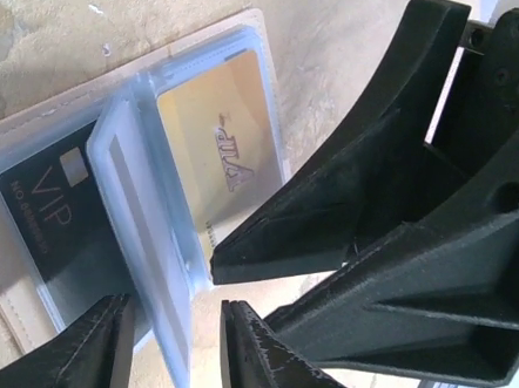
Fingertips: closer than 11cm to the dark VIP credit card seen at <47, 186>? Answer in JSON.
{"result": true}
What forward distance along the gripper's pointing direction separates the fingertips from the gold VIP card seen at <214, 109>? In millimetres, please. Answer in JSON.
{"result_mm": 84}
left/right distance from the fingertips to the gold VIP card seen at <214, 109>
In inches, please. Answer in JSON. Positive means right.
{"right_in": 0.5}
